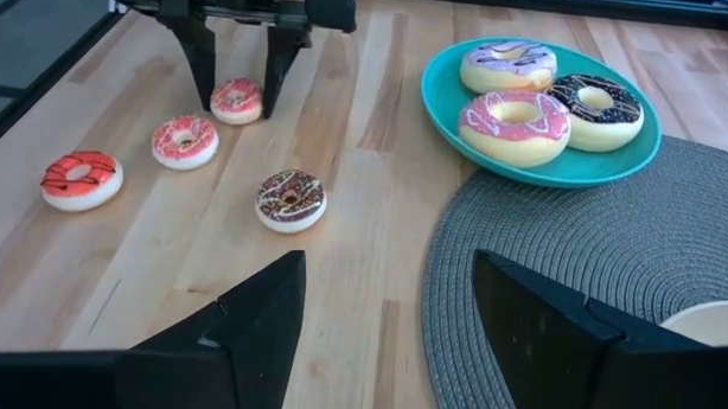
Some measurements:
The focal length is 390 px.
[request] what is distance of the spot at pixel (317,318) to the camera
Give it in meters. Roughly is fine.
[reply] 0.23 meters.
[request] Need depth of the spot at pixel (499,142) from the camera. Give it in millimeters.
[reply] 279 millimeters.
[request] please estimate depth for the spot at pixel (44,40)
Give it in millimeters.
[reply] 1844 millimeters.
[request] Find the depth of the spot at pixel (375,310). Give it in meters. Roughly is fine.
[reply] 0.24 meters.
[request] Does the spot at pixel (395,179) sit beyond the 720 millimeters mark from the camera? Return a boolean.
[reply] False
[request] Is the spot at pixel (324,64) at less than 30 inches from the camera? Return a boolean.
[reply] True
